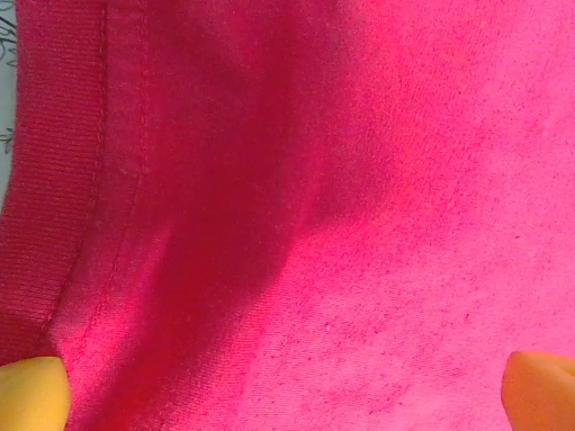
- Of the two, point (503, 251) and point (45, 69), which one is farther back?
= point (503, 251)
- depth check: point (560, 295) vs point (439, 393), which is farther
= point (560, 295)
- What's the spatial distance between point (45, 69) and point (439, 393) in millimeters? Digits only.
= 149
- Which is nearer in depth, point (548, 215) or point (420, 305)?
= point (420, 305)
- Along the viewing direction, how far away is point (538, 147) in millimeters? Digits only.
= 158
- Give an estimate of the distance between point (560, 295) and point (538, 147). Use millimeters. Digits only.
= 59
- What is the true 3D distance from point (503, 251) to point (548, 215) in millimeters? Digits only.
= 26
